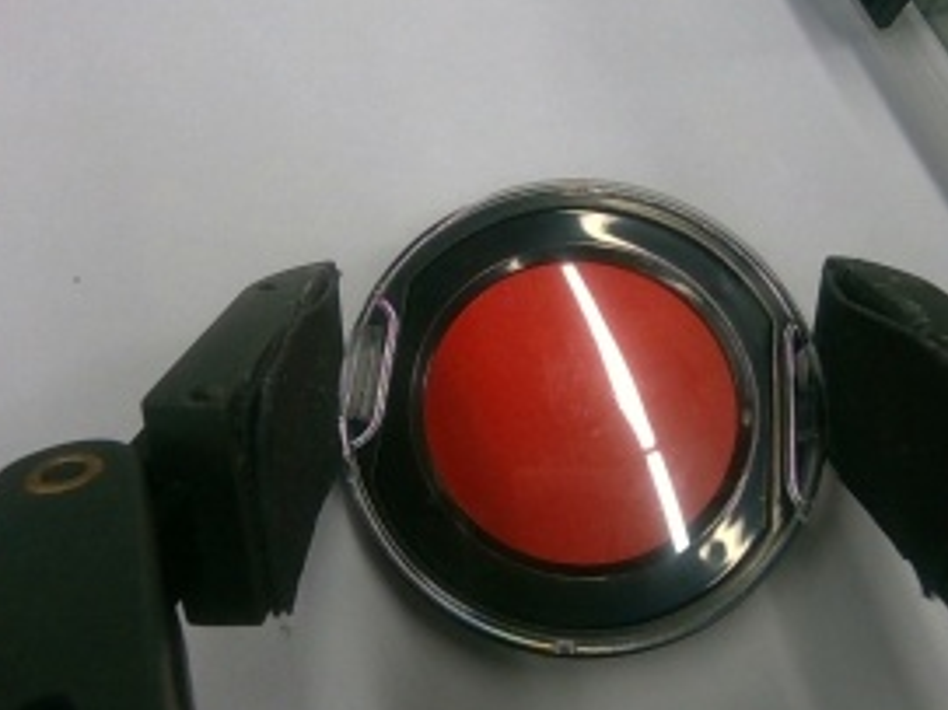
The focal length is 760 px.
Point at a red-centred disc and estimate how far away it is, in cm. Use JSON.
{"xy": [582, 417], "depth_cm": 9.6}
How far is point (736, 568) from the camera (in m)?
0.090
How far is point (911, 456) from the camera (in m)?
0.076
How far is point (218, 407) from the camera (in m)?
0.062
